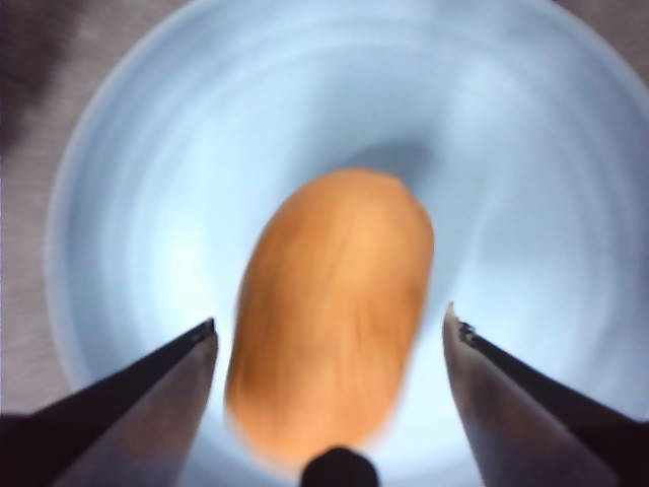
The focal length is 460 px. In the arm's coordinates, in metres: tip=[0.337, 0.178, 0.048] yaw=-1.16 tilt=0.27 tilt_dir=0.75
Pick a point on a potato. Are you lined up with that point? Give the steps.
Potato: pixel (332, 296)
Spot straight below the gripper: (332, 330)
Offset right in the picture ≈ 0.001 m
Offset up in the picture ≈ 0.015 m
Picture right, in the arm's axes = (cos(yaw), sin(yaw)) = (cos(-1.16), sin(-1.16)) = (0.399, -0.917)
Picture up, in the arm's axes = (-sin(yaw), cos(yaw)) = (0.917, 0.399)
Move = offset right × picture right + offset up × picture up = 0.001 × (0.399, -0.917) + 0.015 × (0.917, 0.399) = (0.014, 0.005) m
New position = tip + move = (0.337, 0.178) + (0.014, 0.005) = (0.351, 0.183) m
Length of the move = √(0.014² + 0.005²) = 0.015 m
Lined up (within 0.02 m)? 0.015 < 0.02, so yes
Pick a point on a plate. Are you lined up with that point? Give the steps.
Plate: pixel (494, 103)
Spot straight below the gripper: (332, 330)
Offset right in the picture ≈ 0.048 m
Offset up in the picture ≈ 0.068 m
Picture right, in the arm's axes = (cos(yaw), sin(yaw)) = (cos(-1.16), sin(-1.16)) = (0.399, -0.917)
Picture up, in the arm's axes = (-sin(yaw), cos(yaw)) = (0.917, 0.399)
Move = offset right × picture right + offset up × picture up = 0.048 × (0.399, -0.917) + 0.068 × (0.917, 0.399) = (0.082, -0.017) m
New position = tip + move = (0.337, 0.178) + (0.082, -0.017) = (0.419, 0.161) m
Length of the move = √(0.082² + (-0.017)²) = 0.084 m
Lined up (within 0.02 m)? 0.084 ≥ 0.02, so no
